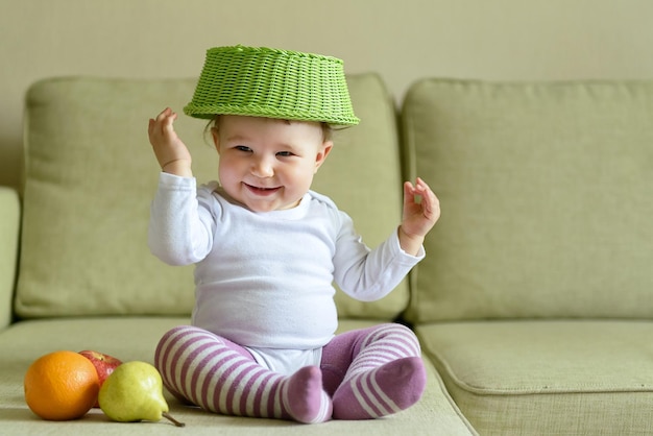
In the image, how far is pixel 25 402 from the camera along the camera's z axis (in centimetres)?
130

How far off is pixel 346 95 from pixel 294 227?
222 millimetres

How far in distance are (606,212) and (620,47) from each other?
26.1 inches

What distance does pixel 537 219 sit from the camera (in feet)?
6.50

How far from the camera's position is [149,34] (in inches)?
92.7

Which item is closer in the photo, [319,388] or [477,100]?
[319,388]

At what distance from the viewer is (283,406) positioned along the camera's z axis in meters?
1.18

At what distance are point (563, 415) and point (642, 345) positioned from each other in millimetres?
327

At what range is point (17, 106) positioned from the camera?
2.34 meters

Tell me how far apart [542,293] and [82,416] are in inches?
43.1

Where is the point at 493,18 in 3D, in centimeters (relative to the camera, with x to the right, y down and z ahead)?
(45, -54, 240)

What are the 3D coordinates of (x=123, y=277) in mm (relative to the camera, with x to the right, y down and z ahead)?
(-440, 130, 1933)

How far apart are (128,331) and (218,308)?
1.60 feet

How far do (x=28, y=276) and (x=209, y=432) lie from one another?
98cm

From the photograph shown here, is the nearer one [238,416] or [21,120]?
[238,416]

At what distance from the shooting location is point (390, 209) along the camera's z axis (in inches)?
79.7

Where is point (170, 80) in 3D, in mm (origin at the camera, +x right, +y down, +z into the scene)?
(-363, -319, 2070)

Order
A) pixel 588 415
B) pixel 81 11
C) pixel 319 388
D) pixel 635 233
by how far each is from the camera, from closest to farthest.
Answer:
pixel 319 388 < pixel 588 415 < pixel 635 233 < pixel 81 11

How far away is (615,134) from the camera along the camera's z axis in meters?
2.03

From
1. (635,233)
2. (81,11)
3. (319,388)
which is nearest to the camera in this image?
(319,388)

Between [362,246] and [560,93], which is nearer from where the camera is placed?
[362,246]

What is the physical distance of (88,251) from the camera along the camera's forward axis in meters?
1.94

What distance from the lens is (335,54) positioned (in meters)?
2.37
